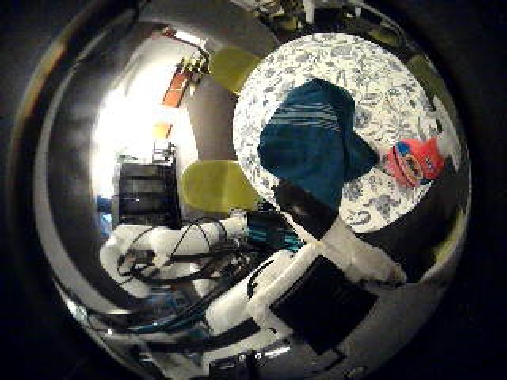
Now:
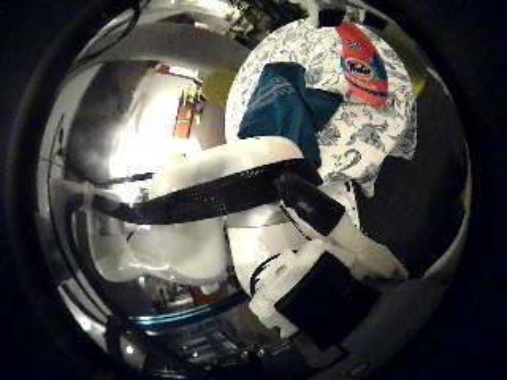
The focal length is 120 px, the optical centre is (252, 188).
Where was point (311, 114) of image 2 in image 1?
[346, 163]
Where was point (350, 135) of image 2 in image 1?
[370, 199]
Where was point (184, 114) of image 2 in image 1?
[179, 82]
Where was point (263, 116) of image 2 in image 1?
[293, 138]
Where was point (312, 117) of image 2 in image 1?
[346, 169]
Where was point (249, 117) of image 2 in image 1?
[274, 132]
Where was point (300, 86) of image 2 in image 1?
[347, 127]
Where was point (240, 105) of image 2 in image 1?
[260, 104]
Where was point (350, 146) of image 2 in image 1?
[366, 208]
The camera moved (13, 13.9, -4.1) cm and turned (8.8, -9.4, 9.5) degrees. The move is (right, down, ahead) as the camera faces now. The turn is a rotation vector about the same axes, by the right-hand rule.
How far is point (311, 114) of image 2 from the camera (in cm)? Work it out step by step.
In image 1: (346, 163)
Lens distortion: too large to triangulate
Estimated depth ≈ 28.5 cm
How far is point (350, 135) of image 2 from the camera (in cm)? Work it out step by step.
In image 1: (370, 199)
Lens distortion: too large to triangulate
Estimated depth ≈ 23.1 cm
